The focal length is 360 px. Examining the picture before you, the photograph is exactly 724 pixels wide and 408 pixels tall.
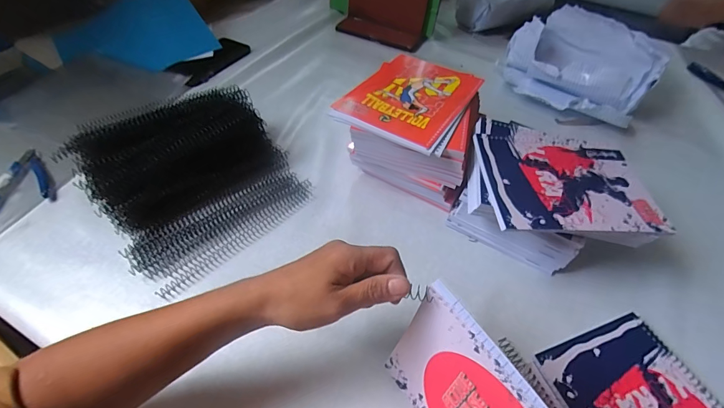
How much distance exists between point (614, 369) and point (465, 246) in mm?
199

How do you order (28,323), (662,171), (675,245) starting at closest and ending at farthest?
1. (28,323)
2. (675,245)
3. (662,171)

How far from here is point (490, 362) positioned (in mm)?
251

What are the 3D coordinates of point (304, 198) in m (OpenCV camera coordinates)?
(-0.081, -0.008, 0.516)

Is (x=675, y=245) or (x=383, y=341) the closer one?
(x=383, y=341)

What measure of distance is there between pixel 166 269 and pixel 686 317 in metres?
0.62

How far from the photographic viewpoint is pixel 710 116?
0.72 meters

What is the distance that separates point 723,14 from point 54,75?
138.8 cm

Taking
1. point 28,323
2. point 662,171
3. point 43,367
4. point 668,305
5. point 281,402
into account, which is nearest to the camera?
point 43,367

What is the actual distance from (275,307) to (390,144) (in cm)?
26.2

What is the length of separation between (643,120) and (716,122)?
0.16 m

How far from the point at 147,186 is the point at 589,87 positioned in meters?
0.73

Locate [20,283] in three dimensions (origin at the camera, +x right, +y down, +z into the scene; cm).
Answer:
(-38.5, 8.9, 40.8)

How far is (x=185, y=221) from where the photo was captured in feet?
1.54

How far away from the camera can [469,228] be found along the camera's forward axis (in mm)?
489

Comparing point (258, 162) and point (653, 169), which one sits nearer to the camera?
point (258, 162)

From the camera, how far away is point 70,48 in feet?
2.37

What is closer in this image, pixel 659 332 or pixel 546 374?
pixel 546 374

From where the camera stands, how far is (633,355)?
386mm

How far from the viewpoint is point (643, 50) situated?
0.71 m

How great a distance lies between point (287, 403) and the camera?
349 millimetres

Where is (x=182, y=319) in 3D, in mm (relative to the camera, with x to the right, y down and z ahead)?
(-133, 85, 268)

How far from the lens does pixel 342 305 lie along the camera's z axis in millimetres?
265
